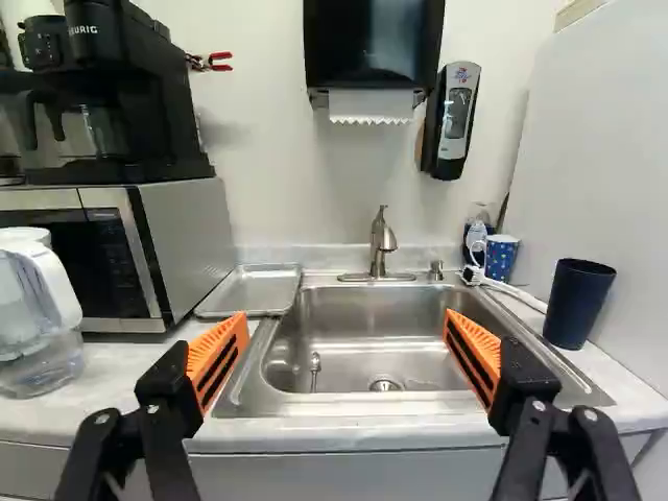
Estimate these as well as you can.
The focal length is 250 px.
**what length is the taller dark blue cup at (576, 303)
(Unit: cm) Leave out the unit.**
18.2

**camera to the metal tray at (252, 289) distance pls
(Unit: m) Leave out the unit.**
0.763

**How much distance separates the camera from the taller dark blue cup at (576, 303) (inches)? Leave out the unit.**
18.1

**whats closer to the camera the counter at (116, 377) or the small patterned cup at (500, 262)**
counter

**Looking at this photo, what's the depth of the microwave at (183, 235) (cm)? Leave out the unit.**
55.8

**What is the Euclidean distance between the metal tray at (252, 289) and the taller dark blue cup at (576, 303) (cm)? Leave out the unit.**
78.0

